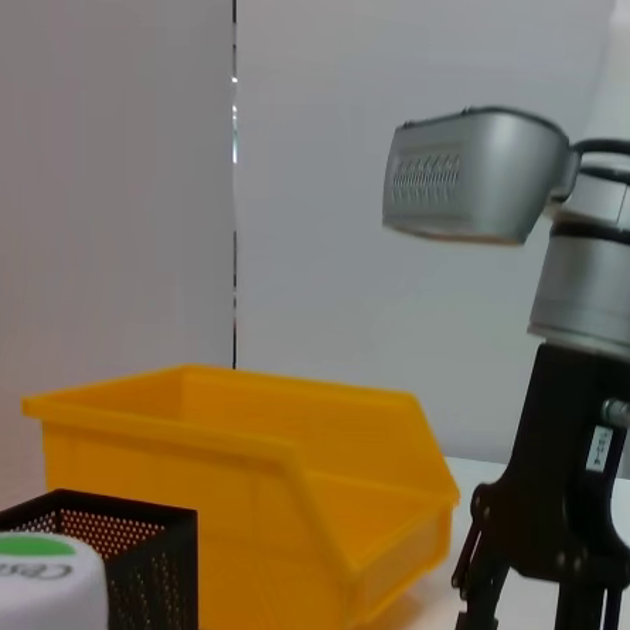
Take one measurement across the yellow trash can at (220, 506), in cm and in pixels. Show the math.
Actual size ≈ 23.6 cm
Opposite edges: (48, 483), (449, 537)
Size in the image = √((449 − 48)² + (537 − 483)²) = 405 px
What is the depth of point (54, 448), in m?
0.50
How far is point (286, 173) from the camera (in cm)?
86.0
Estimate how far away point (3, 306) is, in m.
0.59
